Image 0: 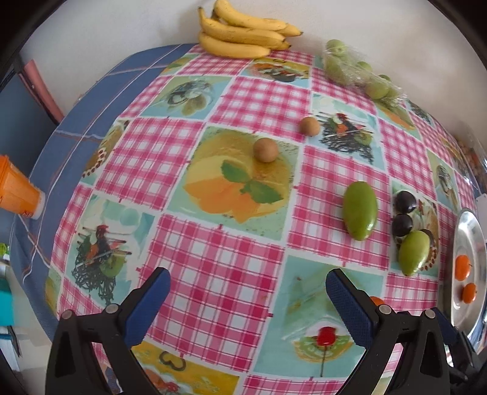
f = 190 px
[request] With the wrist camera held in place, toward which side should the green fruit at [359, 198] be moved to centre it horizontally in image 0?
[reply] Left.
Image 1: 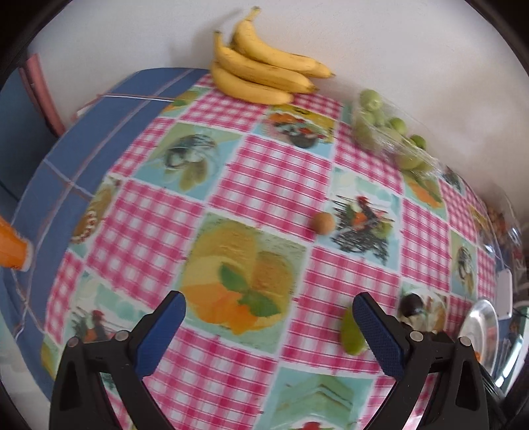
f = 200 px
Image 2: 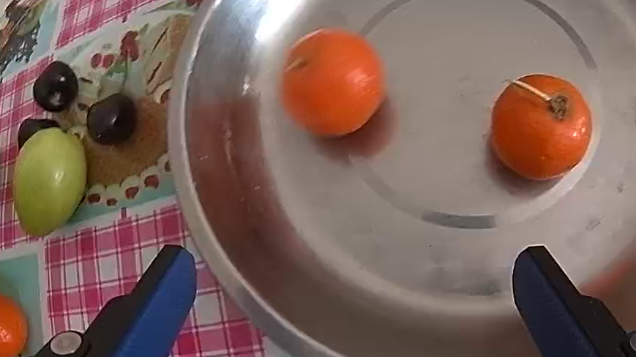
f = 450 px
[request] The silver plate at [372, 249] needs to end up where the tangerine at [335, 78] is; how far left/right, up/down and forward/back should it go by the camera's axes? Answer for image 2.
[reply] 1.3 centimeters to the left, 6.3 centimeters up and 0.9 centimeters back.
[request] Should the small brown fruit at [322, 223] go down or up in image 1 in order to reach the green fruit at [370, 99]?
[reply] Up.
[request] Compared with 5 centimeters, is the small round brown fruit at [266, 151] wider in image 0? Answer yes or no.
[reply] No.
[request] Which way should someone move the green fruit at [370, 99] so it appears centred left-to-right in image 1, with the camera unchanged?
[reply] Left.
